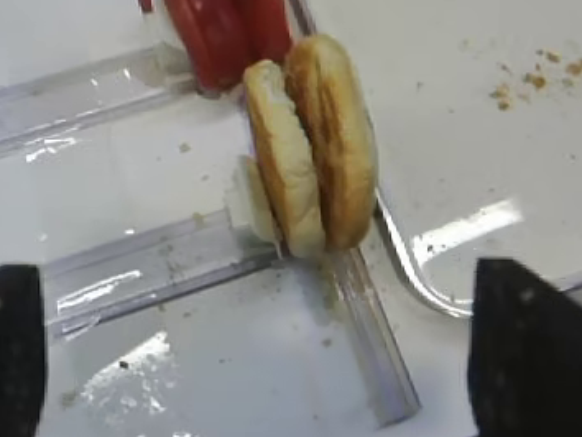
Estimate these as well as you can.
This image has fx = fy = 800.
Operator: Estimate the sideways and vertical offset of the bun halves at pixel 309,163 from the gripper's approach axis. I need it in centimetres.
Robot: It's 2.4 cm right and 5.6 cm down in the gripper's frame.
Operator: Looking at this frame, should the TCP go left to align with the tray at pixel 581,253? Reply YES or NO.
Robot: NO.
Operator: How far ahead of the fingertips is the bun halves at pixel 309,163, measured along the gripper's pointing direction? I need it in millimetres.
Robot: Approx. 185 mm.
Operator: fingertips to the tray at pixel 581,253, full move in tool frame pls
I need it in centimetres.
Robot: In the end effector's own frame, reaching the tray at pixel 581,253 takes a move of 15.6 cm right, 12.2 cm down and 22.8 cm forward.
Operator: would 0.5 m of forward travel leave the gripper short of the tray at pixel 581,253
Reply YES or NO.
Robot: NO.
